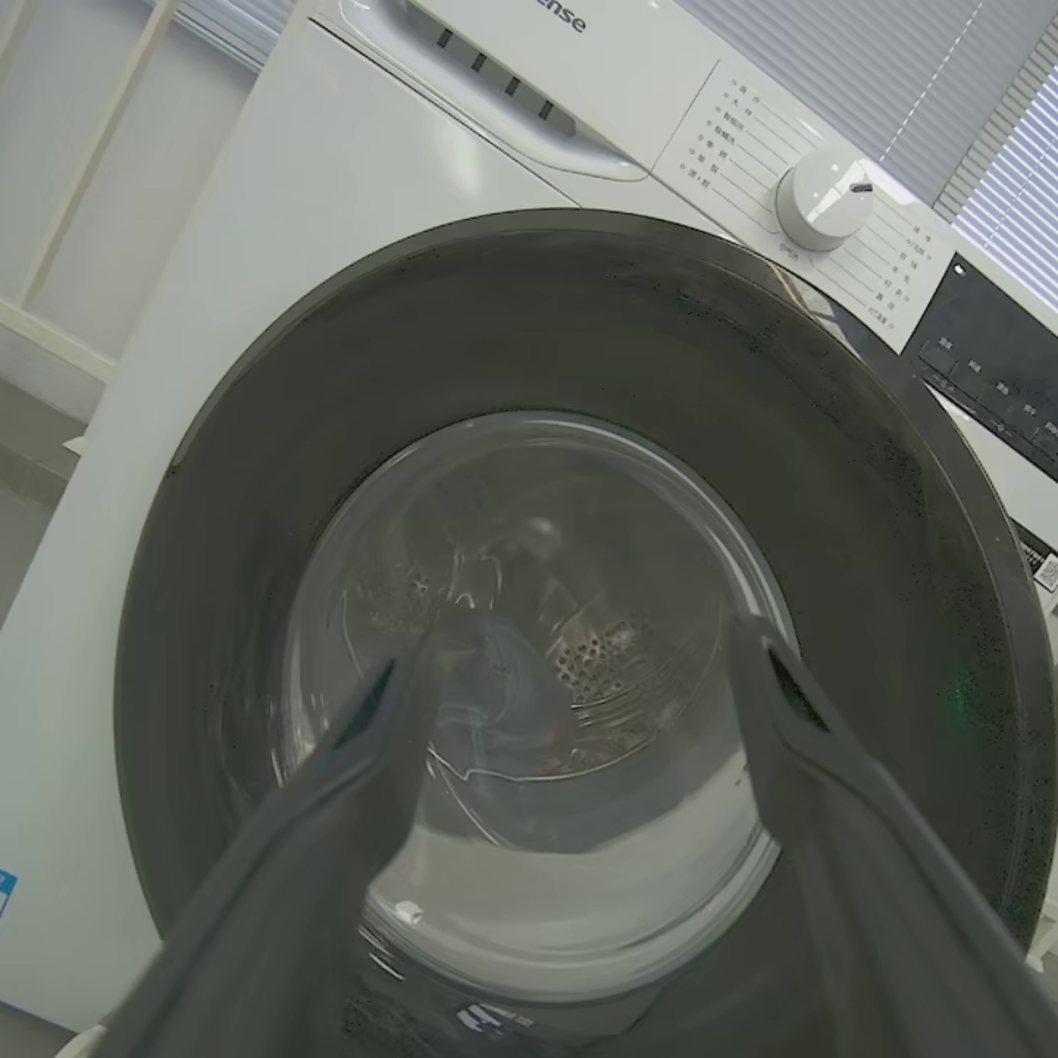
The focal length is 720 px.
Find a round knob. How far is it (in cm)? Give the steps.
Position in the image: (823, 193)
Edges: (787, 235), (863, 159)
Size in pixels = √((863 − 787)² + (235 − 159)²) = 107 px
Actual size ≈ 6.6 cm
Depth = focal length × actual size ÷ size in pixels = 720 × 6.6 ÷ 107 = 44.4 cm
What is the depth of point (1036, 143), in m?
1.221
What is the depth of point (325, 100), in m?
0.373
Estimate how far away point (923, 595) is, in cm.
26.7
